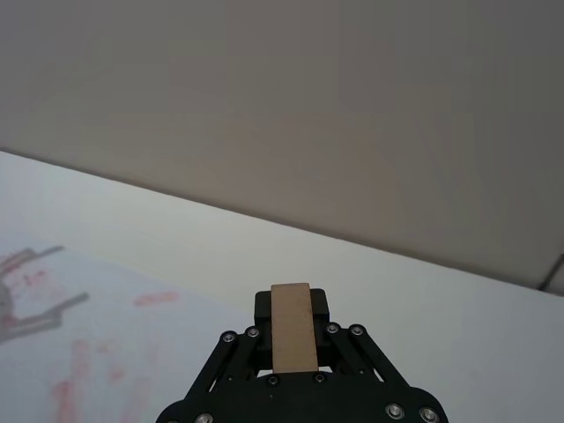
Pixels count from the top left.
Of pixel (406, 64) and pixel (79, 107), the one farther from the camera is pixel (79, 107).
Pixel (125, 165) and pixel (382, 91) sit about 370 mm from each other.
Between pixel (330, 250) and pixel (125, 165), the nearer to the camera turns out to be pixel (330, 250).
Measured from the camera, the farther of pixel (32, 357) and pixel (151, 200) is pixel (151, 200).
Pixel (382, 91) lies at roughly 339 mm from the camera.
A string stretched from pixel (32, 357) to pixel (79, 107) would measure 330 mm.
